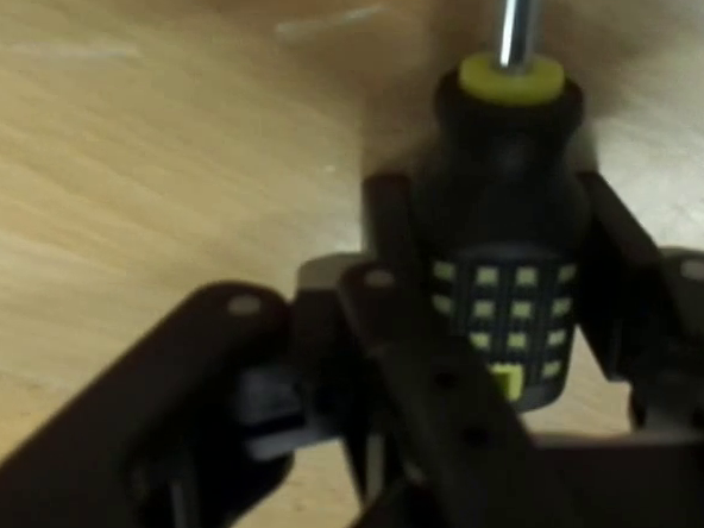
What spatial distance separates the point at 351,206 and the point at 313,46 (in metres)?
0.034

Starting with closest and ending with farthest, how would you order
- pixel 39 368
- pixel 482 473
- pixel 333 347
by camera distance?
1. pixel 482 473
2. pixel 333 347
3. pixel 39 368

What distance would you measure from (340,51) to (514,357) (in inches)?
2.38

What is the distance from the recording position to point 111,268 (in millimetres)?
182

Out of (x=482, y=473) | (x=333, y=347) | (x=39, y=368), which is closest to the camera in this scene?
(x=482, y=473)

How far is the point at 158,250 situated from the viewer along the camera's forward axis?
0.585 feet

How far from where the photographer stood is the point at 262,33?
149 millimetres

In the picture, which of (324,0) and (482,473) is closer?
(482,473)

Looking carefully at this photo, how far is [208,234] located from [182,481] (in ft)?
0.264

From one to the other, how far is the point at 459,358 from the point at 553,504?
0.024 m

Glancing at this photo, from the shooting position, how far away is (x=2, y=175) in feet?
0.551

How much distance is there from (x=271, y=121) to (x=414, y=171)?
0.094ft

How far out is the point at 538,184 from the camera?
13.9 centimetres

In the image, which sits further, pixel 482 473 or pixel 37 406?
pixel 37 406

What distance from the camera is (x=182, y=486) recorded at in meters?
0.102

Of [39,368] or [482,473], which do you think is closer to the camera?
[482,473]

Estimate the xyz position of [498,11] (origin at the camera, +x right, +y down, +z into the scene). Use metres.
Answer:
(0.024, -0.041, 0.140)

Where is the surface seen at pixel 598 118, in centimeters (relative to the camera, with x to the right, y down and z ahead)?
(4.7, -2.8, 16.4)

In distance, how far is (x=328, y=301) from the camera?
0.418ft

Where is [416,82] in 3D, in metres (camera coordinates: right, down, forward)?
(0.012, -0.033, 0.154)

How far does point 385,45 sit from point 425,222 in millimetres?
32

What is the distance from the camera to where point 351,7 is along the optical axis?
14.6 cm

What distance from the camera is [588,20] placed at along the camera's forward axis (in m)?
0.152
